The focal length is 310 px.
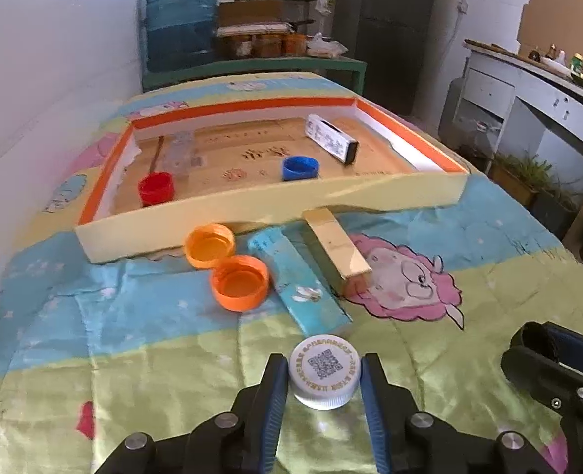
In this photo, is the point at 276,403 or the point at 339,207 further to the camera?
the point at 339,207

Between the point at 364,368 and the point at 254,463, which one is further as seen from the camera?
the point at 364,368

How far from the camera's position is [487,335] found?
139 millimetres

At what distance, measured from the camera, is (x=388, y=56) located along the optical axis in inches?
72.20

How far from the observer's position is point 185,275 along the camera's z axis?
170mm

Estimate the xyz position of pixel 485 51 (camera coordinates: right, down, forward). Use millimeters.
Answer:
(824, -898, 987)

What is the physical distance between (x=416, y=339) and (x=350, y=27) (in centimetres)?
219.4

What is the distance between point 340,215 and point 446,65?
2336 mm

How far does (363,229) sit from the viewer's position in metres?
0.206

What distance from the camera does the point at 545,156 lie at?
1.111m

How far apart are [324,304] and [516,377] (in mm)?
103

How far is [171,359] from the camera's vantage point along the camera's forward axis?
0.424ft

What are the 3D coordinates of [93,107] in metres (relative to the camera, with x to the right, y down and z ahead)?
(-0.363, -0.250, 0.435)

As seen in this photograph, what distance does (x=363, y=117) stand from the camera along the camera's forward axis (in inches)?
14.85

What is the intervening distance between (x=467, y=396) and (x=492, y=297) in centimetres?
7.6

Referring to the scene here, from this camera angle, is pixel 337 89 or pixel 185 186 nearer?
pixel 185 186

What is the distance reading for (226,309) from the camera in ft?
0.503

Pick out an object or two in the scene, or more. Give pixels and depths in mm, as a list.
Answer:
- tray (279, 195): 190 mm
- quilt (130, 359): 127 mm
- white cap (326, 371): 107 mm
